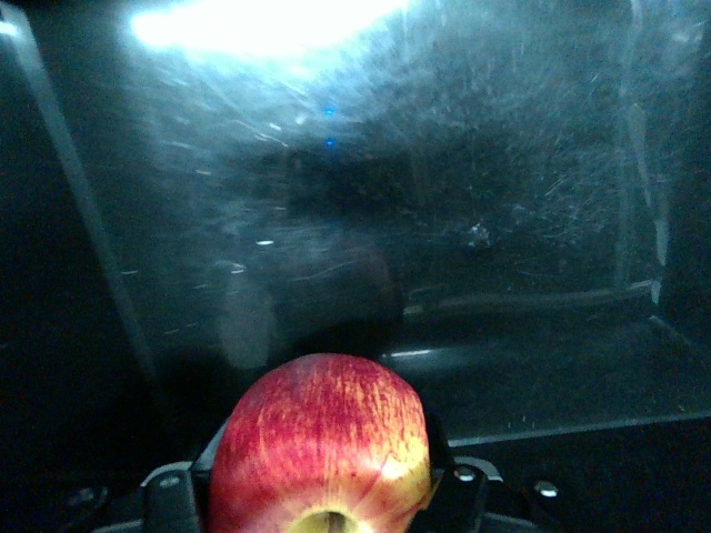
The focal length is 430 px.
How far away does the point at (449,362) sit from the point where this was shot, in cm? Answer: Roughly 19cm from the viewpoint.
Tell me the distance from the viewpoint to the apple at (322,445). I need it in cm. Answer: Depth: 12cm.
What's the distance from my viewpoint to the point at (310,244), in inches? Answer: Maybe 7in.
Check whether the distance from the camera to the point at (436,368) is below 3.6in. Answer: no
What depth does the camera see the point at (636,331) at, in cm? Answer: 19cm.
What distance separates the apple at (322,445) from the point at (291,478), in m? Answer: Best guess: 0.01m.
